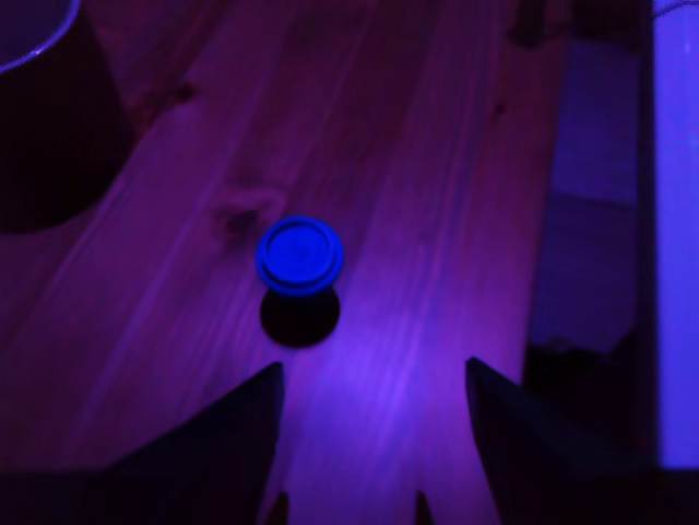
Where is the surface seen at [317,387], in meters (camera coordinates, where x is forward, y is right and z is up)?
(0.218, -0.016, -0.053)

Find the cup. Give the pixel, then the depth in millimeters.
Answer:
[44, 109], 213 millimeters

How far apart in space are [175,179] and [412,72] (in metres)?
0.16

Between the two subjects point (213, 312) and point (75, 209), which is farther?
point (75, 209)

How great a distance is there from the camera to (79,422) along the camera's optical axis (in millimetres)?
209

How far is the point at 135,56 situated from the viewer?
1.027 feet

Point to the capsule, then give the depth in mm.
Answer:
[299,254], 203 mm

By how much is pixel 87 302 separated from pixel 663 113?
32.5cm

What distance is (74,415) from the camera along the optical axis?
0.689 feet

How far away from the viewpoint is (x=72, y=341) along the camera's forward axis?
22.5cm

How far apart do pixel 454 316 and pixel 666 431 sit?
97 millimetres

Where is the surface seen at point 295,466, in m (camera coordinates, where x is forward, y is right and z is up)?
(0.202, -0.023, -0.082)

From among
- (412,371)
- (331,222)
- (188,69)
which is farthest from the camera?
(188,69)

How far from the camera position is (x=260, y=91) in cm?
30.1

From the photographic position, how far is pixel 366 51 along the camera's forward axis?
31.8 centimetres

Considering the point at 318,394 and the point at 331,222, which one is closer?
the point at 318,394

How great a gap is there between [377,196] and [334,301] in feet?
0.22

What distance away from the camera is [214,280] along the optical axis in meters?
0.24

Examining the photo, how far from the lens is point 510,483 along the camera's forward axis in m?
0.10
